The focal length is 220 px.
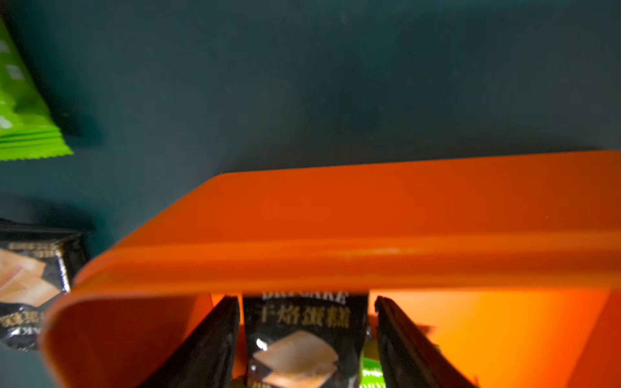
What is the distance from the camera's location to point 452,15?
0.225 ft

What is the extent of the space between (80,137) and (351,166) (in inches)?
4.48

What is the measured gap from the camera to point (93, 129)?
0.294 ft

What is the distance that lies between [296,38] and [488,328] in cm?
14.7

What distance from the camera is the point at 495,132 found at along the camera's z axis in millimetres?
78

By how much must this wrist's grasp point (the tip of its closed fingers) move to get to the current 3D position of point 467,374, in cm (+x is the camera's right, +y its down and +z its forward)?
(8.5, 4.2, 2.1)

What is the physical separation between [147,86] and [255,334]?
0.092 meters

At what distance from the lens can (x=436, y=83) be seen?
75 millimetres

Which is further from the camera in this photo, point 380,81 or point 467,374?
point 467,374

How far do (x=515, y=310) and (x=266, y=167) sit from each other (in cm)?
12.9

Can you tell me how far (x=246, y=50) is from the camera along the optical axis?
0.250 feet

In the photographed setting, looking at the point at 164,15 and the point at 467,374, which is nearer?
the point at 164,15

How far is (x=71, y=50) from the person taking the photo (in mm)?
81

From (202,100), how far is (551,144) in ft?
0.424

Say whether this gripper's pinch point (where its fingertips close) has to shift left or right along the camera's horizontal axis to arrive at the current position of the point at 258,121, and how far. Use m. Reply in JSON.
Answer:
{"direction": "left", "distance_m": 0.019}

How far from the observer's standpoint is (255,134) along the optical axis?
0.085 metres

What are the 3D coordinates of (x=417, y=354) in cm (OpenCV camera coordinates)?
(3.3, 4.7, 6.6)

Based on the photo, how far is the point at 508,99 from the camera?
7.5cm

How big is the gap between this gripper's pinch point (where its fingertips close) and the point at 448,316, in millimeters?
68

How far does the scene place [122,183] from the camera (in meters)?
0.097

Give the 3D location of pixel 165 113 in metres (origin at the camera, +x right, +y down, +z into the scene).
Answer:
(-0.056, -0.028, 0.085)

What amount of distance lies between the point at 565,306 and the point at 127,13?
0.209 m

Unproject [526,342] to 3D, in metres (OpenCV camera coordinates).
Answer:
(0.107, 0.070, 0.106)

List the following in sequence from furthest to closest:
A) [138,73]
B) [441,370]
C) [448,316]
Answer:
1. [448,316]
2. [138,73]
3. [441,370]

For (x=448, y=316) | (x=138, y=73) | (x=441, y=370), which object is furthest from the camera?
(x=448, y=316)

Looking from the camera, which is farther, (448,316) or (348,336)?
(448,316)

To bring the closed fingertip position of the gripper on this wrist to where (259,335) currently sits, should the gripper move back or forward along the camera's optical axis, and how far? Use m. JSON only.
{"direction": "back", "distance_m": 0.027}
